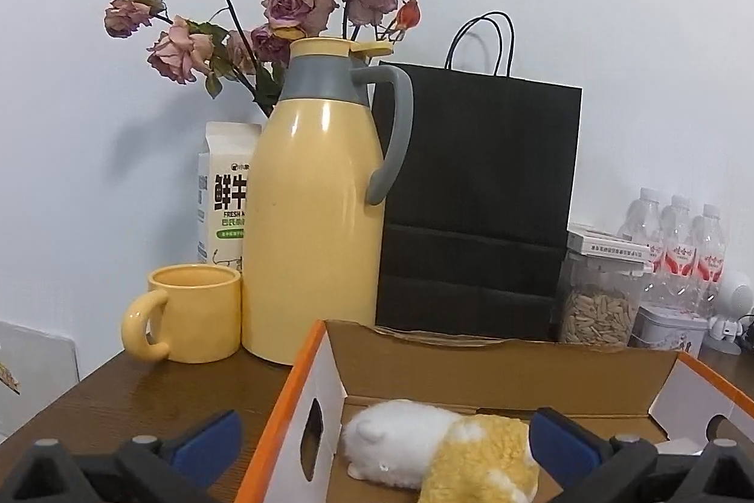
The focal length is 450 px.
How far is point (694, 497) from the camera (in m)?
0.061
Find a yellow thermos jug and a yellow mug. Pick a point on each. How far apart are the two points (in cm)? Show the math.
Yellow thermos jug: pixel (320, 179), depth ≈ 37.5 cm
Yellow mug: pixel (193, 304), depth ≈ 38.1 cm
Offset in the image plane ≈ 15.9 cm
Depth offset = 38.1 − 37.5 = 0.6 cm
Distance = √(offset in the image plane² + depth offset²) = √(15.9² + 0.6²) = 15.9 cm
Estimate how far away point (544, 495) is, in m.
0.258
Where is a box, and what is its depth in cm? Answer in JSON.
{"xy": [296, 487], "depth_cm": 19.8}
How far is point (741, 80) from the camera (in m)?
0.521
